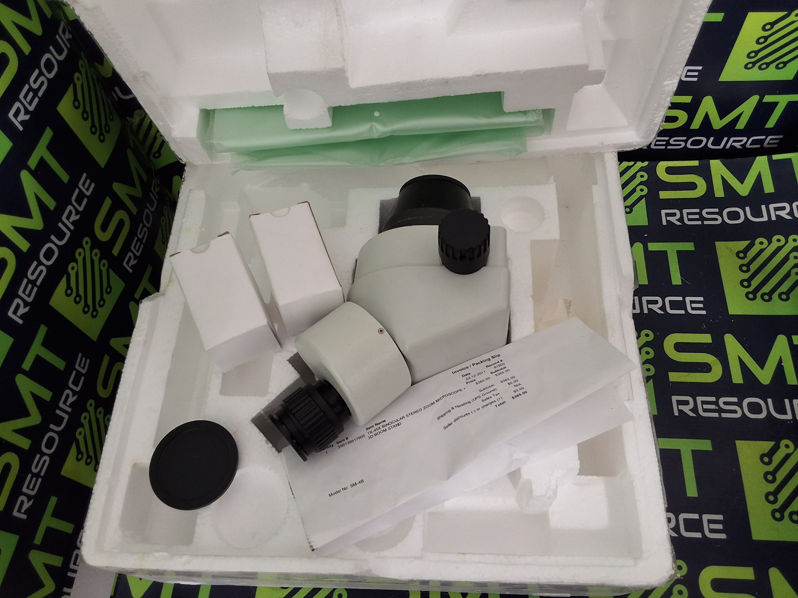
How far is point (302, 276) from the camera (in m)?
0.42
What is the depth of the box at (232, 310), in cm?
43.2
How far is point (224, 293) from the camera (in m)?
0.41
